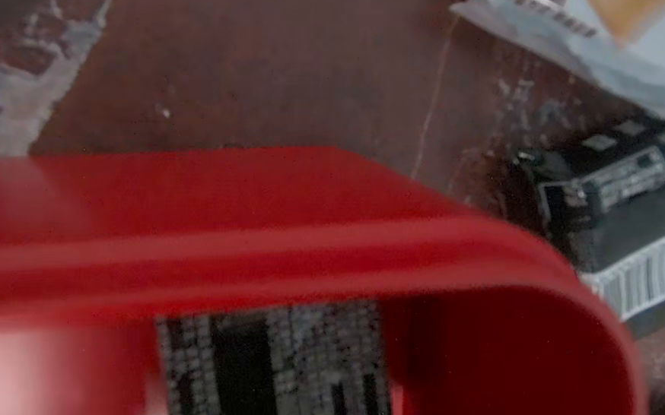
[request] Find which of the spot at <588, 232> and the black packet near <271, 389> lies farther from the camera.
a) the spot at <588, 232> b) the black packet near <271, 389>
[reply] a
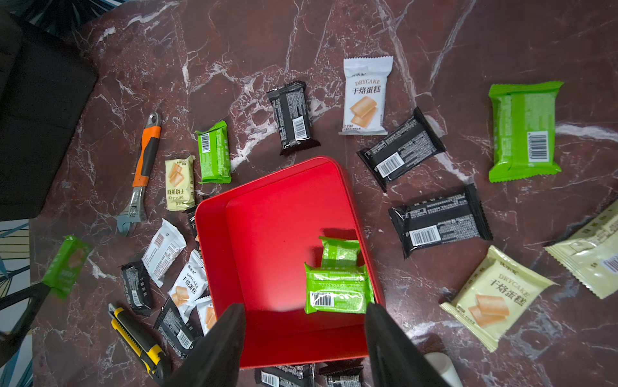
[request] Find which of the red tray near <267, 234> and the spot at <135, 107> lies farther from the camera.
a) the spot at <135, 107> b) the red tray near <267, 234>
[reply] a
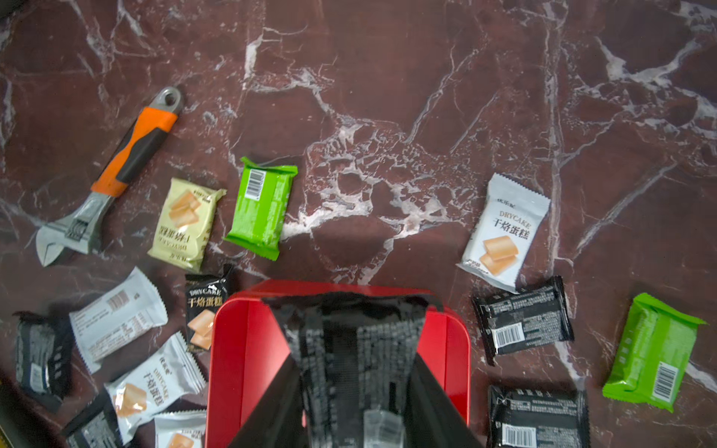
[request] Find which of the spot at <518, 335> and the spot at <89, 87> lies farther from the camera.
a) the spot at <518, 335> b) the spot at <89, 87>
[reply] b
